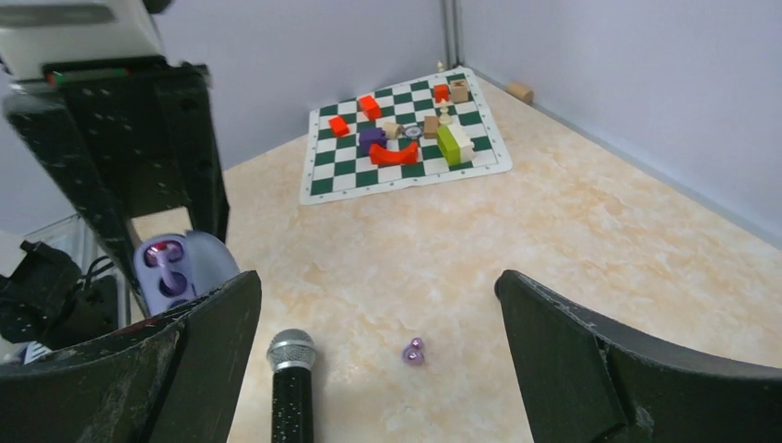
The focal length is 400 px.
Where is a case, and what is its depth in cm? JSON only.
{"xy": [176, 268], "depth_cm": 18.9}
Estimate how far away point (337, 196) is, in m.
0.625
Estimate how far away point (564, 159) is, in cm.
59.5
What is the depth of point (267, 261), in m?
0.559
